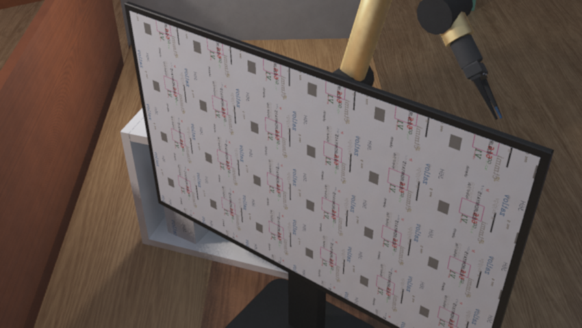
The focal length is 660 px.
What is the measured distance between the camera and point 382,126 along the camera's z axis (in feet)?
2.408

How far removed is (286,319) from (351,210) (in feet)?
1.107

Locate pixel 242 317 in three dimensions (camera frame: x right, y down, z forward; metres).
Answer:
(-0.081, 0.256, 1.098)

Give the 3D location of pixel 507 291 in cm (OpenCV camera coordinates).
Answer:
(24.6, 14.4, 74.9)

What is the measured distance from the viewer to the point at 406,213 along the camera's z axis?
780 millimetres

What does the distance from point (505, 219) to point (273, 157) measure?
1.033 feet

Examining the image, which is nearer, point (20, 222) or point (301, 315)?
point (301, 315)

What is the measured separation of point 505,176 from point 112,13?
1437mm

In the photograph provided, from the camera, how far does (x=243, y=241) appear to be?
3.357 feet

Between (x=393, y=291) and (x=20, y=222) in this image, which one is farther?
(x=20, y=222)

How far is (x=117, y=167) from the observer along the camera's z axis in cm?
143.7

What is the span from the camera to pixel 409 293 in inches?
33.52

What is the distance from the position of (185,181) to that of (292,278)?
225mm

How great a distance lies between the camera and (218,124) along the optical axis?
35.80 inches

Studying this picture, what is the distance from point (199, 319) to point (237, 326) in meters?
0.070

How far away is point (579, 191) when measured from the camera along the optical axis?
2.407 m

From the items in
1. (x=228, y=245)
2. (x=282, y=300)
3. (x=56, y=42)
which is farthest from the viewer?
(x=56, y=42)

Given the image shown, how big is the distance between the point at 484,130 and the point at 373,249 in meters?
0.255

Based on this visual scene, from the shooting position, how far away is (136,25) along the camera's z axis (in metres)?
0.906

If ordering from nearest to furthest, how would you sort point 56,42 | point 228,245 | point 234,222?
1. point 234,222
2. point 228,245
3. point 56,42

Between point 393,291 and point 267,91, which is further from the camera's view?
point 393,291

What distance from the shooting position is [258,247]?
1006mm

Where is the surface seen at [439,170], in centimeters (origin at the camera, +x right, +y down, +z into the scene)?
(16.2, 0.7, 71.8)
